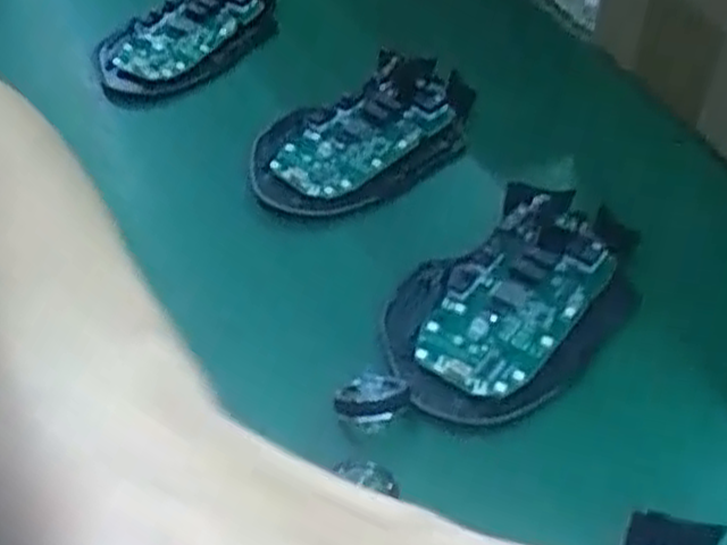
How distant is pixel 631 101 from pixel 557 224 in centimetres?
17.2

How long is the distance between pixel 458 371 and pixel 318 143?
0.135 m

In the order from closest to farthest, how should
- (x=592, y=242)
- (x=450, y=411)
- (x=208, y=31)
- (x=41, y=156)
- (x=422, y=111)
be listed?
(x=41, y=156) < (x=450, y=411) < (x=592, y=242) < (x=422, y=111) < (x=208, y=31)

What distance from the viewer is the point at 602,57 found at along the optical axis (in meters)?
0.431

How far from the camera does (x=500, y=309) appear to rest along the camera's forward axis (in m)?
0.319

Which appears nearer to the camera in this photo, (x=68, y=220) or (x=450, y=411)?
(x=68, y=220)

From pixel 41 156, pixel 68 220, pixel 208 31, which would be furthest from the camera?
pixel 208 31

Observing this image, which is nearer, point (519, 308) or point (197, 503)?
point (197, 503)

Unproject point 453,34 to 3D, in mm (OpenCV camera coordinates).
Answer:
(61, -162, 582)

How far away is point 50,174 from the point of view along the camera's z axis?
0.254m

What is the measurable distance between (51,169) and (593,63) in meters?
0.298

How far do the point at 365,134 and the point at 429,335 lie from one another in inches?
4.56

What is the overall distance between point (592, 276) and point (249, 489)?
0.214 m

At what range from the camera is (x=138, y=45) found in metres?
0.446

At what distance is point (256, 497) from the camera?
150 mm

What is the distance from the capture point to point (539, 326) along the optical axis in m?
0.316

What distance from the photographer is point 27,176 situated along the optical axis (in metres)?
0.247

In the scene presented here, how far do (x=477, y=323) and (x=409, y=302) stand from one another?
32 millimetres

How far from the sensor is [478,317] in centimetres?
31.6

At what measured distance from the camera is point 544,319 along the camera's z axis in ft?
1.043

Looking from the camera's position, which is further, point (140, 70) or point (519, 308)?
point (140, 70)

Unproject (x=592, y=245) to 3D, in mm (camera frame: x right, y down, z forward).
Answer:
(88, -10, 331)

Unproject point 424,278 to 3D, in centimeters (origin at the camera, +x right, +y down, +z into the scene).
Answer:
(2.4, 0.3, 34.3)
